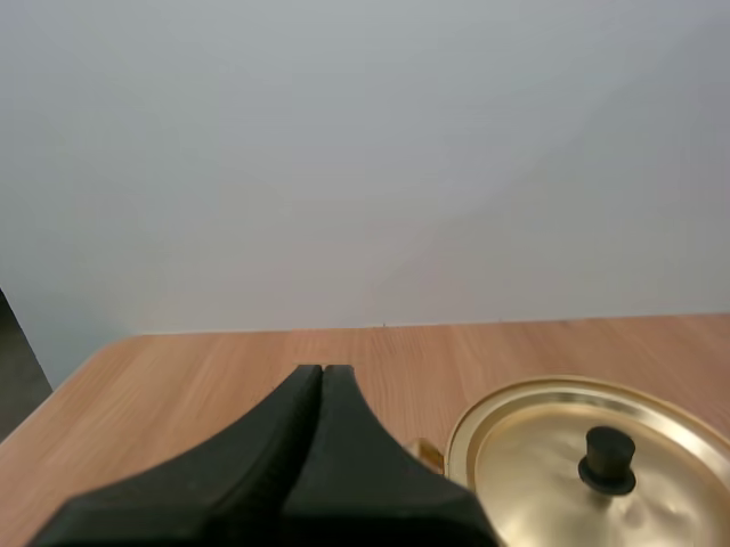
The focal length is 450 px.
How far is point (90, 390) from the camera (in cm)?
44.8
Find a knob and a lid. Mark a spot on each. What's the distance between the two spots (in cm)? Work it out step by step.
Knob: at (605, 470), depth ≈ 22.4 cm
Lid: at (568, 460), depth ≈ 24.6 cm
Offset in the image plane ≈ 1.0 cm
Depth offset = 24.6 − 22.4 = 2.2 cm
Total distance = √(offset in the image plane² + depth offset²) = √(1.0² + 2.2²) = 2.4 cm
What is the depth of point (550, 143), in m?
0.433
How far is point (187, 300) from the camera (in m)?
0.519
